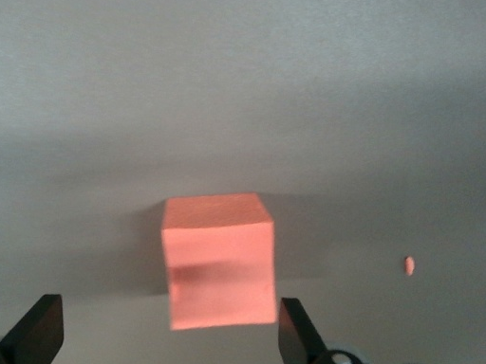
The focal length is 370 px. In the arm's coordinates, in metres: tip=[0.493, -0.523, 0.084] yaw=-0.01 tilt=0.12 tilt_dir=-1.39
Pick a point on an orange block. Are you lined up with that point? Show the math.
Orange block: pixel (217, 259)
Going straight down, the gripper lands at: (173, 286)
Gap right in the image ≈ 0.023 m
Gap up in the image ≈ 0.015 m
Image right, in the arm's axes = (cos(yaw), sin(yaw)) = (cos(-0.01), sin(-0.01)) = (1.000, -0.010)
Image up, in the arm's axes = (-sin(yaw), cos(yaw)) = (0.010, 1.000)
Move = gap right × image right + gap up × image up = 0.023 × (1.000, -0.010) + 0.015 × (0.010, 1.000) = (0.023, 0.015) m
Target = tip + move = (0.493, -0.523) + (0.023, 0.015) = (0.516, -0.508) m
Distance to move = √(0.023² + 0.015²) = 0.027 m
Lined up (within 0.02 m)? 0.027 ≥ 0.02, so no
